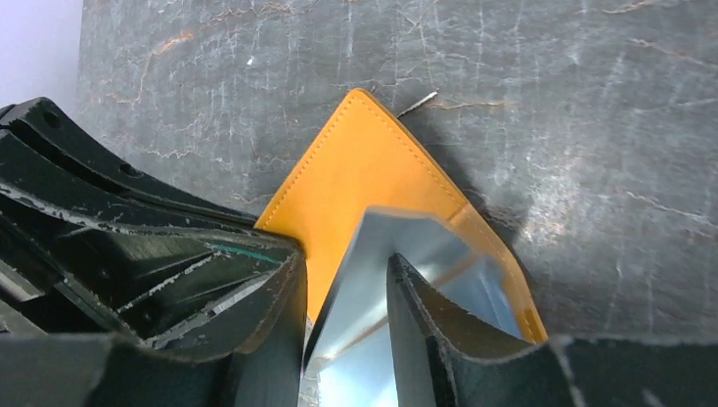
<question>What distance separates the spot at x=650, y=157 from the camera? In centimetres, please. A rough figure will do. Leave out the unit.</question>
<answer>12</answer>
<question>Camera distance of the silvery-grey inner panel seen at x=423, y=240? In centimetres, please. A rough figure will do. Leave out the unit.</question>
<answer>15</answer>
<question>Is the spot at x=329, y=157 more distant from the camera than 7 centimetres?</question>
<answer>Yep</answer>
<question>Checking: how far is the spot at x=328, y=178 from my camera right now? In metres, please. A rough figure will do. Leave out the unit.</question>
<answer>0.17</answer>
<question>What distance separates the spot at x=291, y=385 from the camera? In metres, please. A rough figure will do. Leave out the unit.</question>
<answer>0.11</answer>
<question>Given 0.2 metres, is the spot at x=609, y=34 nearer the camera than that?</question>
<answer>Yep</answer>
